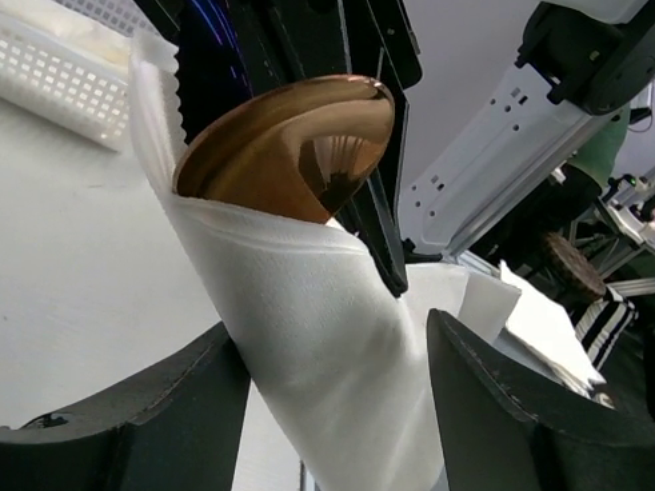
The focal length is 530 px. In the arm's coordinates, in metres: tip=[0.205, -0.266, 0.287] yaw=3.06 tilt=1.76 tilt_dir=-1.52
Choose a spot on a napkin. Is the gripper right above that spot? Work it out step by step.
Napkin: pixel (316, 320)
Spot straight below the gripper: (339, 321)
Gap right in the image ≈ -0.015 m
Gap up in the image ≈ -0.017 m
Image right, in the arm's axes = (cos(yaw), sin(yaw)) = (cos(3.06), sin(3.06)) = (-0.997, 0.082)
Image up, in the arm's axes = (-sin(yaw), cos(yaw)) = (-0.082, -0.997)
Move = gap right × image right + gap up × image up = -0.015 × (-0.997, 0.082) + (-0.017) × (-0.082, -0.997) = (0.016, 0.016) m
New position = tip + move = (0.205, -0.266) + (0.016, 0.016) = (0.221, -0.250) m
Length of the move = √(0.016² + 0.016²) = 0.023 m
Lined up (within 0.02 m)? 0.023 ≥ 0.02, so no
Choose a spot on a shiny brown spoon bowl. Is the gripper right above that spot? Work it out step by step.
Shiny brown spoon bowl: pixel (282, 148)
Spot straight below the gripper: (339, 321)
Gap right in the image ≈ -0.043 m
Gap up in the image ≈ -0.014 m (measured parallel to the ground, though from here the point appears above the landing spot)
Image right, in the arm's axes = (cos(yaw), sin(yaw)) = (cos(3.06), sin(3.06)) = (-0.997, 0.082)
Image up, in the arm's axes = (-sin(yaw), cos(yaw)) = (-0.082, -0.997)
Move = gap right × image right + gap up × image up = -0.043 × (-0.997, 0.082) + (-0.014) × (-0.082, -0.997) = (0.044, 0.010) m
New position = tip + move = (0.205, -0.266) + (0.044, 0.010) = (0.249, -0.256) m
Length of the move = √(0.044² + 0.010²) = 0.045 m
Lined up (within 0.02 m)? 0.045 ≥ 0.02, so no
